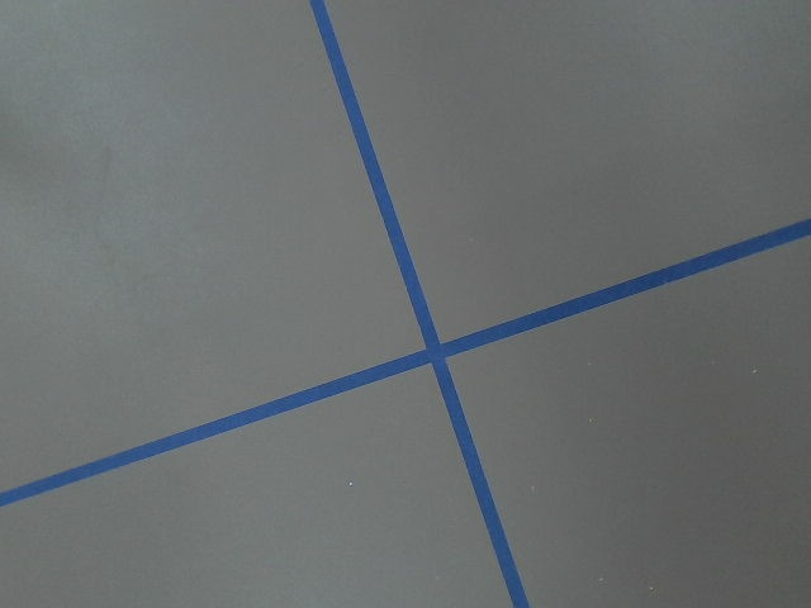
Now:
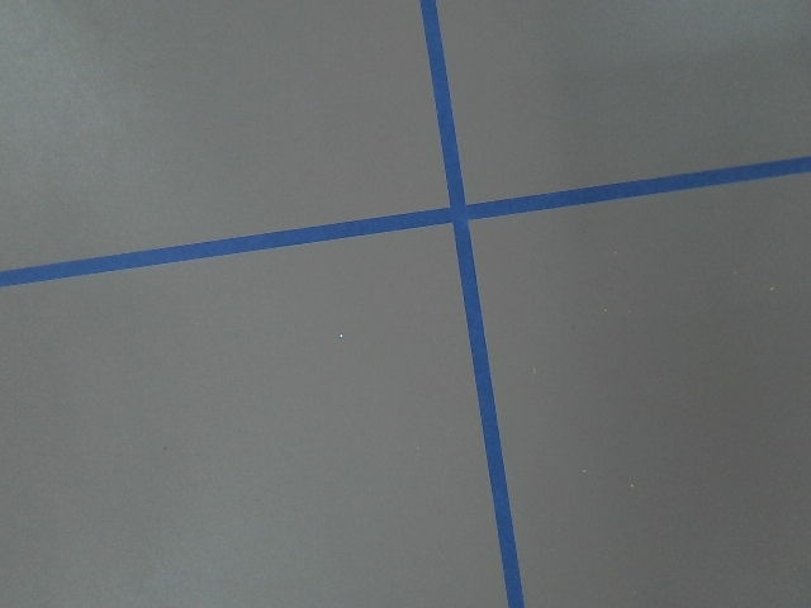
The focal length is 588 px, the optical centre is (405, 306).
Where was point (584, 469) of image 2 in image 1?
[602, 577]
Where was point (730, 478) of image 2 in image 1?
[753, 566]
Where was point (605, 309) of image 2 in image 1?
[591, 419]
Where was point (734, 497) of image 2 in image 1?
[761, 585]
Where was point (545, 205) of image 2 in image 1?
[514, 331]
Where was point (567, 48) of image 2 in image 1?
[505, 184]
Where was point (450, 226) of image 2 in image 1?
[430, 366]
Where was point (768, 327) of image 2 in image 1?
[760, 410]
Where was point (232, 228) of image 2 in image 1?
[240, 402]
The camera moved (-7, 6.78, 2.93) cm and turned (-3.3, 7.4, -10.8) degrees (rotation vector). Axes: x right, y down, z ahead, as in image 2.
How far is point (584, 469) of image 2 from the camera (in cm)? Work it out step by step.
Same point in image 1: (602, 577)
Lens distortion: small
With the camera's turn undone = (602, 577) rotated by (3.3, -7.4, 10.8) degrees = (470, 553)
Disparity in x = 470 - 584 = -114 px
Pixels from centre = 470 - 405 = 65 px
Depth = (focal length * move right - pixels from centre * move ahead) / disparity = (588 * (-7) - 65 * 2.93) / (-114) = (-4116 - 190.45) / (-114) = -4306.45 / (-114) = 37.8 cm
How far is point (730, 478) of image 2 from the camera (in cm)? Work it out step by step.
Same point in image 1: (753, 566)
Lens distortion: small
With the camera's turn undone = (753, 566) rotated by (3.3, -7.4, 10.8) degrees = (605, 561)
Disparity in x = 605 - 730 = -125 px
Pixels from centre = 605 - 405 = 200 px
Depth = (focal length * move right - pixels from centre * move ahead) / disparity = (588 * (-7) - 200 * 2.93) / (-125) = (-4116 - 586) / (-125) = -4702 / (-125) = 37.6 cm
